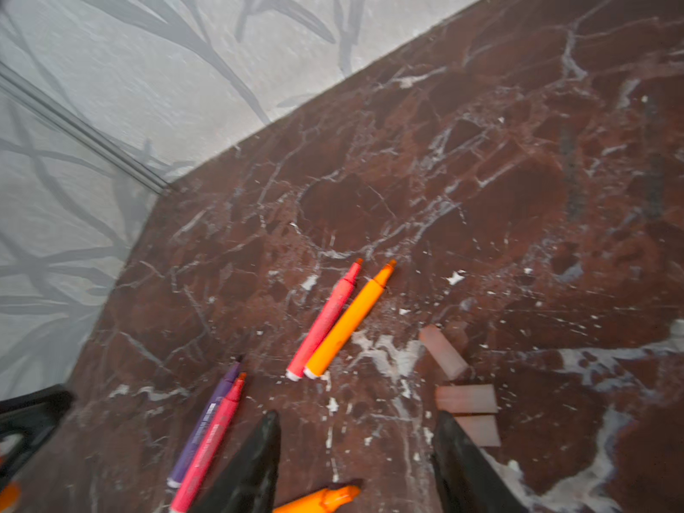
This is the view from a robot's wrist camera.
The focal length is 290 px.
Which of these is closer to the viewer: the spot at pixel (670, 362) or the spot at pixel (329, 67)?

the spot at pixel (670, 362)

From the viewpoint of this shot, is the spot at pixel (225, 57) under 36 cm away? (Y/N)

N

Does the spot at pixel (675, 39) sit beyond the 9 cm mark from the camera? (Y/N)

Y

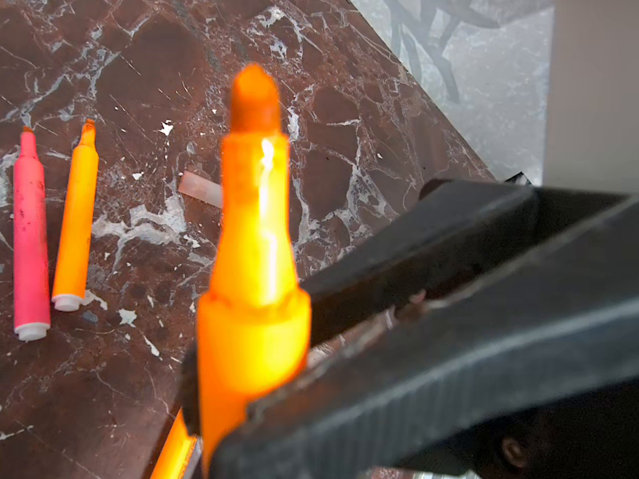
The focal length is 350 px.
Which of these is closer to the viewer: the spot at pixel (135, 156) or the spot at pixel (12, 255)?

the spot at pixel (12, 255)

From the viewpoint of this shot, is the spot at pixel (370, 106) under 70 cm away? (Y/N)

Y

Does the spot at pixel (97, 168) sit beyond the 10 cm mark from the camera? (Y/N)

Y

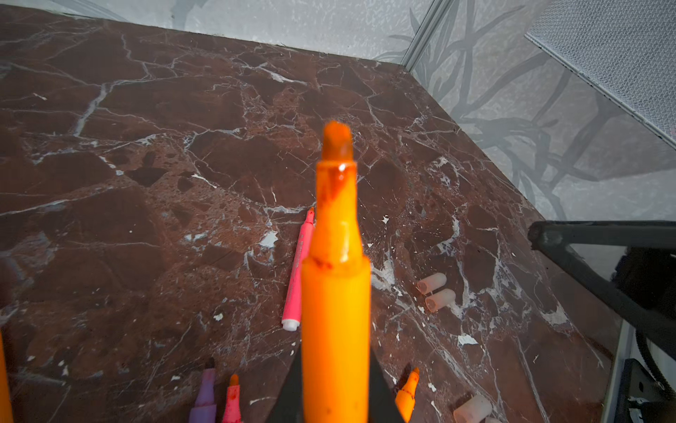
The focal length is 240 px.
Which of these is closer to the viewer: the spot at pixel (546, 149) or the spot at pixel (227, 312)?

the spot at pixel (227, 312)

From the viewpoint of this shot, is the spot at pixel (224, 269) under 10 cm away? (Y/N)

N

Does the spot at pixel (514, 303) sit beyond the 70 cm mark from the camera? (Y/N)

N

